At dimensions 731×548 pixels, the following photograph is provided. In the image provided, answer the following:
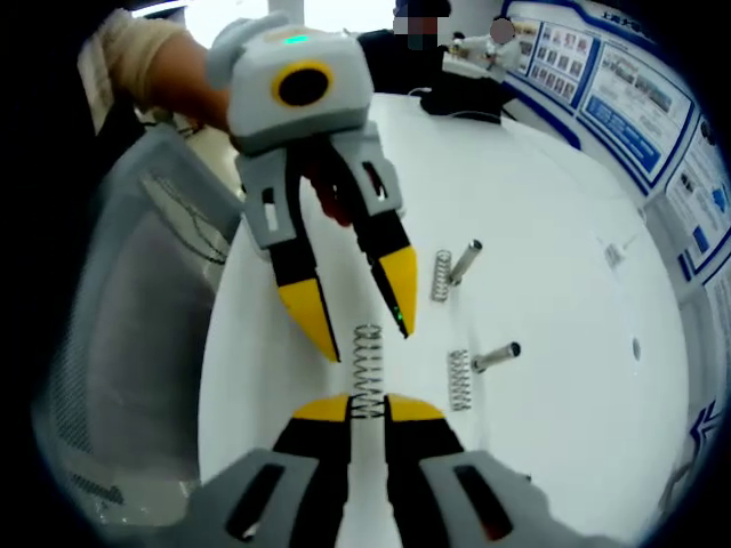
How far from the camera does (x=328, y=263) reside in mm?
231

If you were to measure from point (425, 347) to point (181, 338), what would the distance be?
0.242 m

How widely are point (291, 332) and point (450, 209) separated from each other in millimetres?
230

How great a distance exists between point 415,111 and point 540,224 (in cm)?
37.4

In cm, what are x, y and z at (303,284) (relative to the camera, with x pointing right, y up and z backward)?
(-3.2, -0.1, -11.6)

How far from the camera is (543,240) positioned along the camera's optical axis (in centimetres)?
27.0

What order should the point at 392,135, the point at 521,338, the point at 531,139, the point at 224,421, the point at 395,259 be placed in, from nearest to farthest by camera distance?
1. the point at 395,259
2. the point at 224,421
3. the point at 521,338
4. the point at 392,135
5. the point at 531,139

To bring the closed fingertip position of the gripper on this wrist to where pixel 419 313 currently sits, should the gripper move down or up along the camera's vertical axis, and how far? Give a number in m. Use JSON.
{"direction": "up", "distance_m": 0.035}

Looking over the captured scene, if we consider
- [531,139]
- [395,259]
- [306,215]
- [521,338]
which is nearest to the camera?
[395,259]

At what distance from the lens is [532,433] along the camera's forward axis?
15.6 cm

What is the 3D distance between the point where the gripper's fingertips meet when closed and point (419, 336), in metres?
0.087

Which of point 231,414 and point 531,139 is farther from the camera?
point 531,139

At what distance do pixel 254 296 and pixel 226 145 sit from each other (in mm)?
2355

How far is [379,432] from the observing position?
0.161 m

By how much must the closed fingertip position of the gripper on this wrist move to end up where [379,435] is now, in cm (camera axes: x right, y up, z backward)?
(0.4, -5.6, -3.4)

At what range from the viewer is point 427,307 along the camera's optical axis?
0.703ft

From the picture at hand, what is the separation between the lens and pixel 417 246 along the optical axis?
0.810ft

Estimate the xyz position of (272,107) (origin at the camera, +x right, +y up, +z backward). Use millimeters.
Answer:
(-45, 82, -85)

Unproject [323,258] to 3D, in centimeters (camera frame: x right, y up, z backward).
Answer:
(-4.5, 2.4, -23.4)

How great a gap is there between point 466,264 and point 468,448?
16.0 cm

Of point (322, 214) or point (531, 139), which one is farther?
point (531, 139)

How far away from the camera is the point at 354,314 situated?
0.681 feet

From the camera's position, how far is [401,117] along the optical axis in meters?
0.416

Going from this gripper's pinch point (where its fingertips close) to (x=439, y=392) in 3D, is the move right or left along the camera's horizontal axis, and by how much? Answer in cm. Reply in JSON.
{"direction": "right", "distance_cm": 5.3}

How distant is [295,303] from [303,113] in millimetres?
97

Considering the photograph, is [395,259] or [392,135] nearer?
[395,259]

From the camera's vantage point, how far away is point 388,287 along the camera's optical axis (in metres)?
0.125
